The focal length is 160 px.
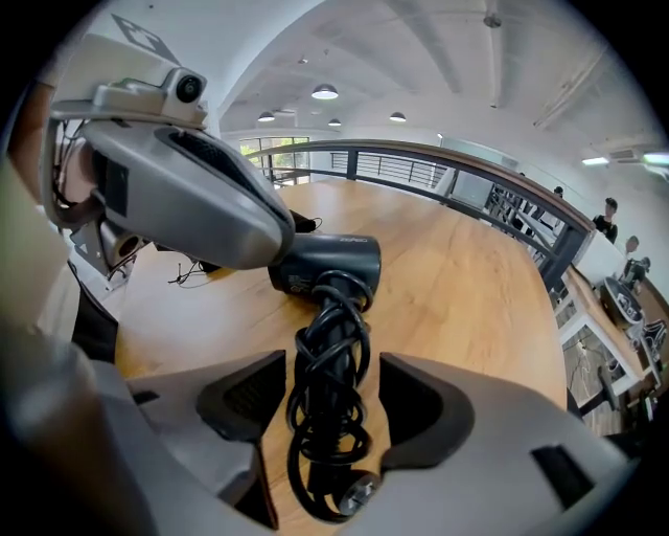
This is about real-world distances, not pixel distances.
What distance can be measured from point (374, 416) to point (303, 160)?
24.941 ft

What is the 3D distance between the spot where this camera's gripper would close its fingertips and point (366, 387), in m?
0.057

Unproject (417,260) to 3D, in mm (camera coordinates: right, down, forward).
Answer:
(146, -25, 255)

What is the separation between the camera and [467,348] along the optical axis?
136 millimetres

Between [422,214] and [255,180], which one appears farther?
[422,214]

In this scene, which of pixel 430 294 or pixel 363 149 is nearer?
pixel 430 294

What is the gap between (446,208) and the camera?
1.717ft

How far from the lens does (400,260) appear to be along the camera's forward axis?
0.829 feet

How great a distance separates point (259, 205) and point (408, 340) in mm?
171

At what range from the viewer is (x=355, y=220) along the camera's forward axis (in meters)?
0.370

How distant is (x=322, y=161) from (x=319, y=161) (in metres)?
0.192

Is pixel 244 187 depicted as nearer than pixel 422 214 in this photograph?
Yes

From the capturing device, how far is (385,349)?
0.143 meters

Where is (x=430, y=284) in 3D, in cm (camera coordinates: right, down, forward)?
(14.2, 1.4, 21.1)

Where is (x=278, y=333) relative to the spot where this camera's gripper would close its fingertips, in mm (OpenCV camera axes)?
(-51, 8, 46)

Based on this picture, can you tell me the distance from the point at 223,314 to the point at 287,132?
6.873m

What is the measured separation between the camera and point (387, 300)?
0.619ft

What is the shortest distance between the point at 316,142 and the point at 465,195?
6037 mm

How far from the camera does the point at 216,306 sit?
0.173 meters

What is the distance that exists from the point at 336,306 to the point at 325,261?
0.156ft

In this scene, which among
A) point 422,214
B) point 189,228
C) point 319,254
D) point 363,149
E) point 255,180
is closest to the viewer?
point 189,228

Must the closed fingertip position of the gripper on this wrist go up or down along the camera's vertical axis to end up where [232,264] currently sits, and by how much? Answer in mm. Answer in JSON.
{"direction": "up", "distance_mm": 57}

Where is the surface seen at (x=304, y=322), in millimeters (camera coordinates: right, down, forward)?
(-32, 52, 164)

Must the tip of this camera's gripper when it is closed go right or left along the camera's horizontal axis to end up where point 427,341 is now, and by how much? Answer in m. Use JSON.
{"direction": "right", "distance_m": 0.106}

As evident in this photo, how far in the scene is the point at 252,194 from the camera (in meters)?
0.062

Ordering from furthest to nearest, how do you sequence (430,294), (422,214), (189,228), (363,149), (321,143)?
(321,143)
(363,149)
(422,214)
(430,294)
(189,228)

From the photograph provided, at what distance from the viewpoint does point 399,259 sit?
10.06 inches
